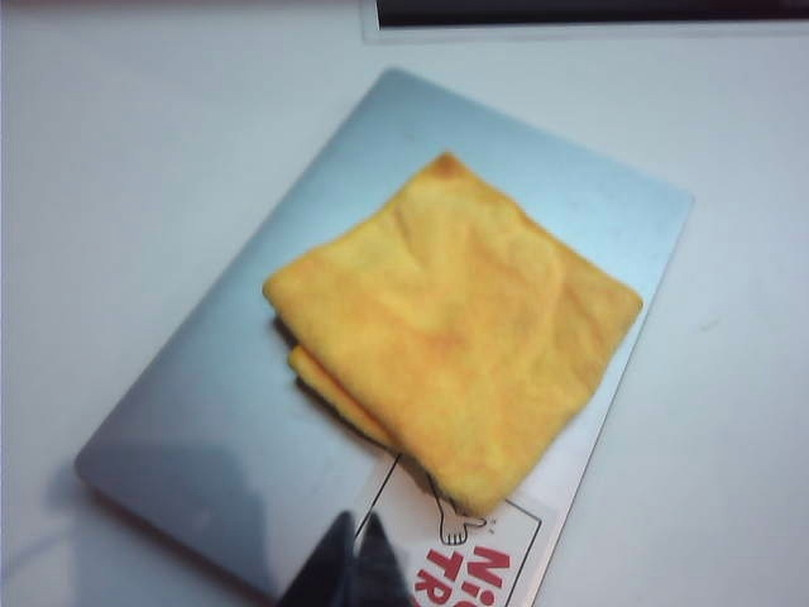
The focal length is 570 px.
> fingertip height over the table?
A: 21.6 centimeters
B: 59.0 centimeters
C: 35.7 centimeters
A
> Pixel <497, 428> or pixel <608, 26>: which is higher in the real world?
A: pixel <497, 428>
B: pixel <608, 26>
A
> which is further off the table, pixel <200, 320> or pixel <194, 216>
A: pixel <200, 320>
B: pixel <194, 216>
A
